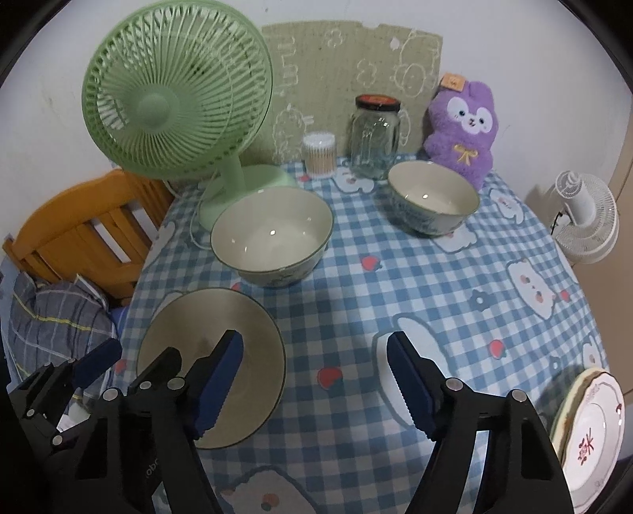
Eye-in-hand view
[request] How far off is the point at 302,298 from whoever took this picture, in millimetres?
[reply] 263mm
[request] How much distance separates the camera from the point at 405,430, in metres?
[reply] 0.171m
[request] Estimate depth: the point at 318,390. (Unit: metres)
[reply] 0.202m
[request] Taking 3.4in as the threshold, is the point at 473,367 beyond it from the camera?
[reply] yes
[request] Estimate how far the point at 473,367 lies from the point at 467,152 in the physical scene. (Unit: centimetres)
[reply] 34.2cm
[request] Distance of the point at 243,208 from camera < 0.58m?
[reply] yes
